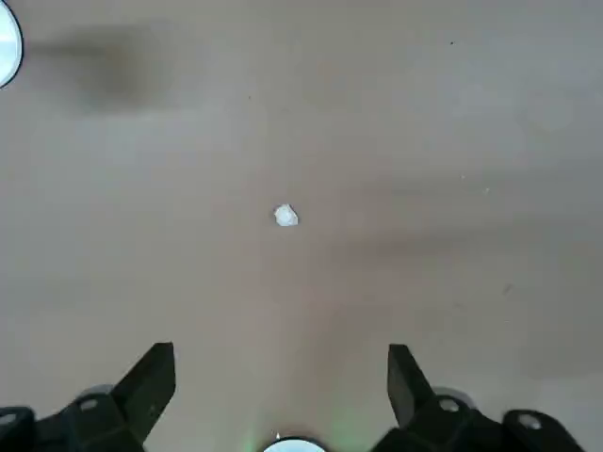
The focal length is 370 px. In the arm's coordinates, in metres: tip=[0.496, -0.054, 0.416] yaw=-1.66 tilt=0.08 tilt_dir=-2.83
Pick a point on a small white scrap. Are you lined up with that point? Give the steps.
Small white scrap: at (285, 216)
Spot straight below the gripper: (294, 211)
Gap right in the image ≈ -0.012 m
Gap up in the image ≈ -0.007 m
Image right, in the arm's axes = (cos(yaw), sin(yaw)) = (cos(-1.66), sin(-1.66)) = (-0.089, -0.996)
Image up, in the arm's axes = (-sin(yaw), cos(yaw)) = (0.996, -0.089)
Move = gap right × image right + gap up × image up = -0.012 × (-0.089, -0.996) + (-0.007) × (0.996, -0.089) = (-0.006, 0.013) m
Target = tip + move = (0.496, -0.054) + (-0.006, 0.013) = (0.490, -0.041) m
Length of the move = √((-0.006)² + 0.013²) = 0.014 m
Lined up (within 0.02 m)? 0.014 < 0.02, so yes
